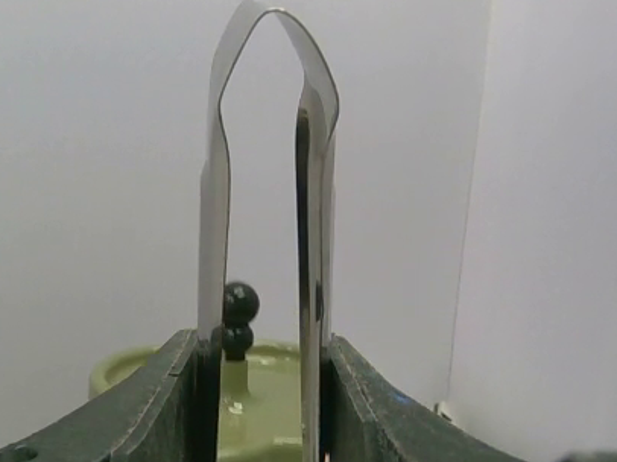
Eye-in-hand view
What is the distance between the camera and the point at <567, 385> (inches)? around 28.9 inches
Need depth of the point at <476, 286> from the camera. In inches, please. around 33.1 inches
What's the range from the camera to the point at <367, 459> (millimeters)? around 82 millimeters
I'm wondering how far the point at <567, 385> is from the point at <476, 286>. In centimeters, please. around 17.5 centimeters
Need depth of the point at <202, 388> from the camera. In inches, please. around 4.9 inches
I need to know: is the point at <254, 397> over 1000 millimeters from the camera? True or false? false
